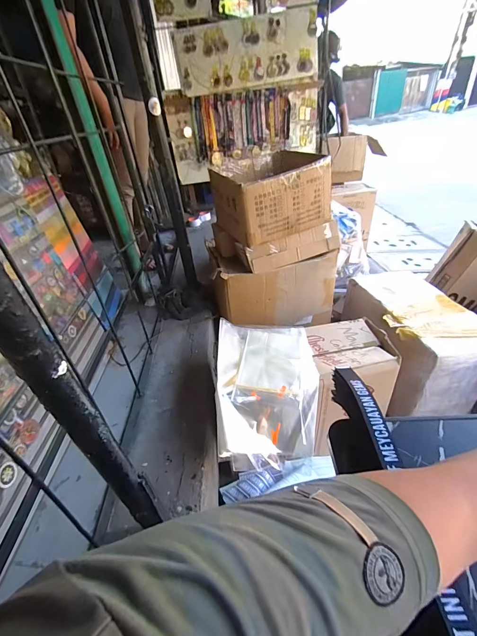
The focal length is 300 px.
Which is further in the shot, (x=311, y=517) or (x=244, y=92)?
(x=244, y=92)

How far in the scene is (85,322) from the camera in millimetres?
1009

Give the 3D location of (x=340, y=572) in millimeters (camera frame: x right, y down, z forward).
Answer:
(55, 139, 163)

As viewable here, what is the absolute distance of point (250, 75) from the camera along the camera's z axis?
5.984ft

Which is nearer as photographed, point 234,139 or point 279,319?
point 279,319

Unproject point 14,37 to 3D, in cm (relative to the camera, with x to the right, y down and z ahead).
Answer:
(-68.5, -85.9, 91.5)

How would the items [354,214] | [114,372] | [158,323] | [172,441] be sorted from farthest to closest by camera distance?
[354,214], [158,323], [114,372], [172,441]

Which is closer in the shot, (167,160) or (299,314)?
(167,160)

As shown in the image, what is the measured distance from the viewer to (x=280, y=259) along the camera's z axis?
1109mm

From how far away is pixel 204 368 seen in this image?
1.032 meters

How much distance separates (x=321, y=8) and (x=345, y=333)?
1.932 metres

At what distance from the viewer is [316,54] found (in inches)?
70.70

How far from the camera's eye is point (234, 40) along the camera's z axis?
1.717 meters

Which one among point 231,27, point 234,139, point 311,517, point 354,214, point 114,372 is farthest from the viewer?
point 234,139

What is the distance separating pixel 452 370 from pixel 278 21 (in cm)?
203.7

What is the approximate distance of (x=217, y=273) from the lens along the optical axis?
111.5 cm

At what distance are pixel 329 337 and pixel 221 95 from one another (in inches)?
68.39

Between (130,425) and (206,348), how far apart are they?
0.370 meters

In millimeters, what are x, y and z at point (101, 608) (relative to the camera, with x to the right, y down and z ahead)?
(-51, 108, 112)

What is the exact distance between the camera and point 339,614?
0.153 metres

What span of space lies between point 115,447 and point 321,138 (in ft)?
7.701

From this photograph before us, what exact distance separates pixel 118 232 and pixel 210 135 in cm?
124.3

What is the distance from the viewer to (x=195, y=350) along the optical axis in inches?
43.67
